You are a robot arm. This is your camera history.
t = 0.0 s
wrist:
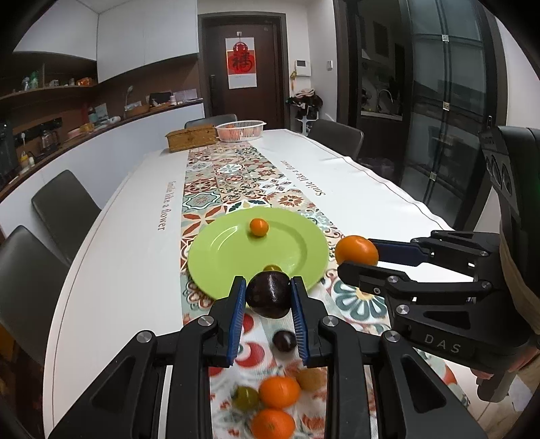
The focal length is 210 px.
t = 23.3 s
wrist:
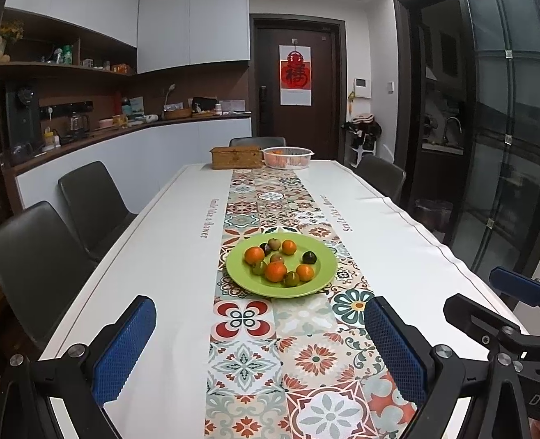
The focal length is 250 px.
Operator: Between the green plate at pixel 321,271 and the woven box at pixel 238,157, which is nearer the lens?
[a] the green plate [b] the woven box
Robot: a
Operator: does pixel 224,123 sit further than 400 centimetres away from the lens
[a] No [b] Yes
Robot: a
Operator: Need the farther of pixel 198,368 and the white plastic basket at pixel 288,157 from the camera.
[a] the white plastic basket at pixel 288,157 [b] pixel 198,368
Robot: a
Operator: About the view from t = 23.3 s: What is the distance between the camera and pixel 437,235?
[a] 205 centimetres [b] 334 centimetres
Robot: a
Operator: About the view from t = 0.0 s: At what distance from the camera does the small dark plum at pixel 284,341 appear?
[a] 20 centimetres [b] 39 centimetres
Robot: a
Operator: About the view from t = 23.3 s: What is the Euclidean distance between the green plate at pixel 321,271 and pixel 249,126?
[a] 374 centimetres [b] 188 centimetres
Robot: b
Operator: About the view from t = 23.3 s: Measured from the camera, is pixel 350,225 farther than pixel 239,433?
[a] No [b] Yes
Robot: b
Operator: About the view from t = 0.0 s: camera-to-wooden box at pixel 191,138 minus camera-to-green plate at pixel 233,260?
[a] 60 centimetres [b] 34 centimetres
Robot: a
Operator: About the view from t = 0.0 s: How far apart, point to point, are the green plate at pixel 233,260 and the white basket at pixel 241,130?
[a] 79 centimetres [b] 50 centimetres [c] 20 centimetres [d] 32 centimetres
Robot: a
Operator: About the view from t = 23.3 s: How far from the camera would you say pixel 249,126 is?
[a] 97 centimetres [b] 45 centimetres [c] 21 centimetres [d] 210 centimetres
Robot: d
